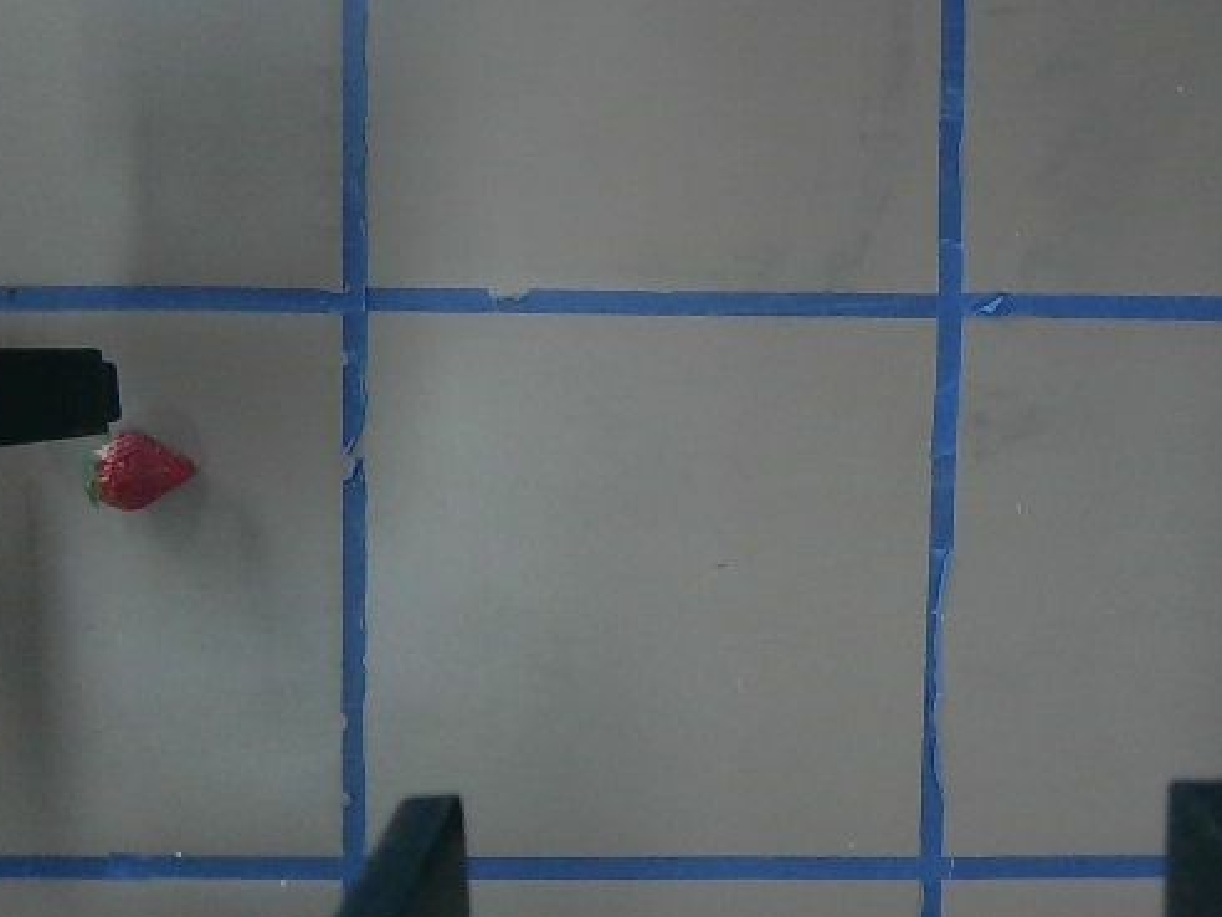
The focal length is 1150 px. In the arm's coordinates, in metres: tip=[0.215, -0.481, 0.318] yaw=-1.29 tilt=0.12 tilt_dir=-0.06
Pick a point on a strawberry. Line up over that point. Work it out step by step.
Strawberry: at (130, 468)
Going straight down, the gripper lands at: (730, 542)
Gap right in the image: about -0.232 m
Gap up in the image: about 0.039 m
Image right, in the arm's axes = (cos(yaw), sin(yaw)) = (cos(-1.29), sin(-1.29)) = (0.277, -0.961)
Image up, in the arm's axes = (-sin(yaw), cos(yaw)) = (0.961, 0.277)
Move = gap right * image right + gap up * image up = -0.232 * (0.277, -0.961) + 0.039 * (0.961, 0.277) = (-0.027, 0.234) m
New position = tip + move = (0.215, -0.481) + (-0.027, 0.234) = (0.188, -0.247) m
Distance to move = sqrt((-0.027)^2 + 0.234^2) = 0.236 m
Lined up before moving (within 0.02 m)? 0.236 >= 0.02, so no
